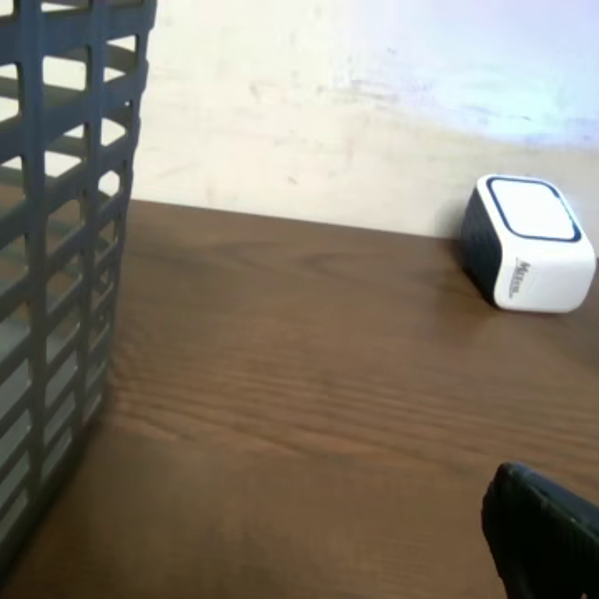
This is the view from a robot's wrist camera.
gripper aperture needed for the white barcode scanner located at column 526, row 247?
11.6 cm
